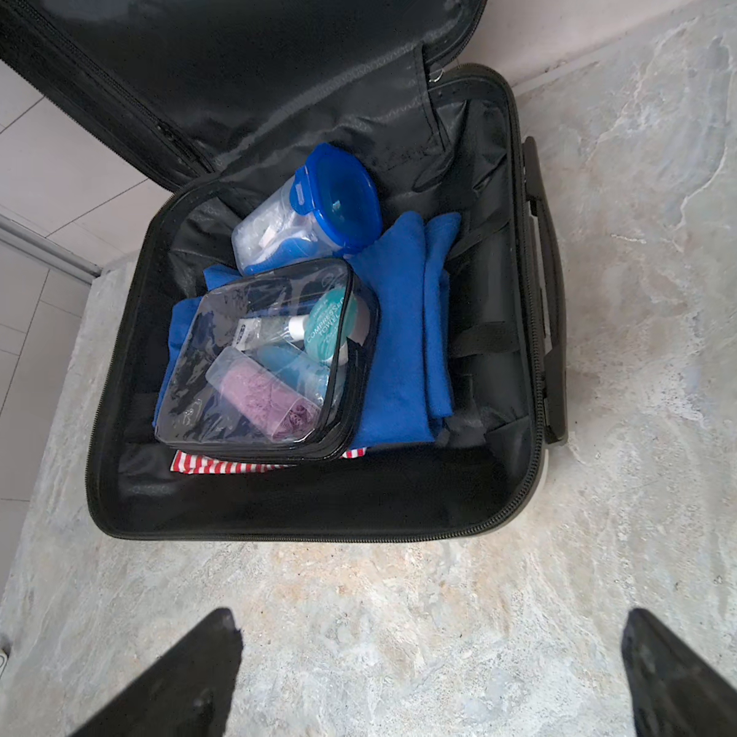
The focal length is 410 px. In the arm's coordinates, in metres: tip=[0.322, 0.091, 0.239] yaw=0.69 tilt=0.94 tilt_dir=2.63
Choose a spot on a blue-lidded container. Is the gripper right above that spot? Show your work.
Blue-lidded container: pixel (317, 218)
Spot straight below the gripper: (563, 593)
Offset right in the image: about -0.142 m
Offset up in the image: about 0.269 m
Image right, in the arm's axes = (cos(yaw), sin(yaw)) = (cos(0.69), sin(0.69)) = (0.771, 0.637)
Image up, in the arm's axes = (-sin(yaw), cos(yaw)) = (-0.637, 0.771)
Move = offset right * image right + offset up * image up = -0.142 * (0.771, 0.637) + 0.269 * (-0.637, 0.771) = (-0.281, 0.117) m
Target = tip + move = (0.322, 0.091) + (-0.281, 0.117) = (0.041, 0.208) m
Distance to move = sqrt((-0.281)^2 + 0.117^2) = 0.304 m
Lined up (within 0.02 m)? 0.304 >= 0.02, so no
